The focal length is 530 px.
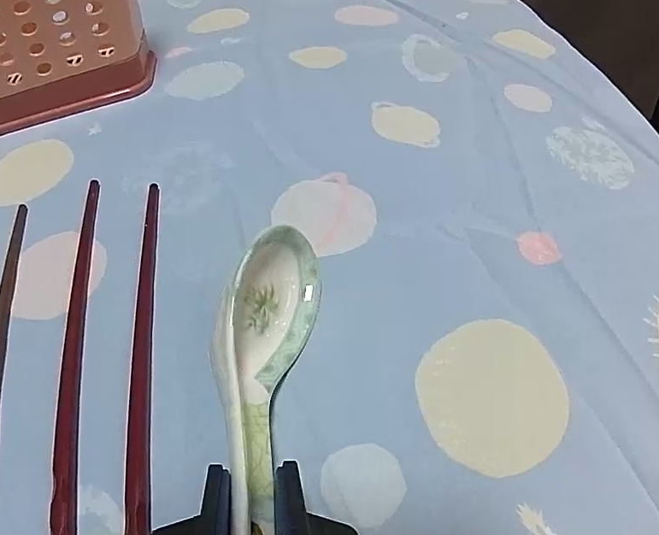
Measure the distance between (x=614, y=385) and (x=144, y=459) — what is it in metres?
0.157

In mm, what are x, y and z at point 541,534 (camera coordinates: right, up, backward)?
(63, -72, -129)

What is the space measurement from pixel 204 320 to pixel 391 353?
0.064m

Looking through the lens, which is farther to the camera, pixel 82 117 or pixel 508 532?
pixel 82 117

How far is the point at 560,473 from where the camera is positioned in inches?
5.55

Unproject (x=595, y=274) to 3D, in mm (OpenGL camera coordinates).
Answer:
(107, 1, -195)

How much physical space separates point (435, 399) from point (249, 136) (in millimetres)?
156

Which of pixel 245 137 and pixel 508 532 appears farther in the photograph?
pixel 245 137

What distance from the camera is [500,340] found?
0.173 m

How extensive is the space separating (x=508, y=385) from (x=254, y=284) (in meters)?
0.088

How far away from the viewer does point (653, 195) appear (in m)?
0.234

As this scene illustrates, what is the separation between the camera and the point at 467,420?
153mm

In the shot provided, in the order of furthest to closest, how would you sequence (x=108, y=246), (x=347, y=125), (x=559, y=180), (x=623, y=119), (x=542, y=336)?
(x=623, y=119)
(x=347, y=125)
(x=559, y=180)
(x=108, y=246)
(x=542, y=336)

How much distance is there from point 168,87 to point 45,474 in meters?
0.229

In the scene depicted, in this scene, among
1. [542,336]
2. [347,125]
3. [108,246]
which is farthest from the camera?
[347,125]

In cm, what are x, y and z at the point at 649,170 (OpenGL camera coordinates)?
(17.5, 5.9, -24.9)

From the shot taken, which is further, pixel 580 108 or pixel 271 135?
pixel 580 108

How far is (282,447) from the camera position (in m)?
0.146

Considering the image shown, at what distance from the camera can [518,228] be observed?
21.0 cm

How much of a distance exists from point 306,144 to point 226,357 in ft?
0.417

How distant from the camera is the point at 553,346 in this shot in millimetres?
172

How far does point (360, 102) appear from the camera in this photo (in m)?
0.272

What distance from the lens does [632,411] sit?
15.5 cm
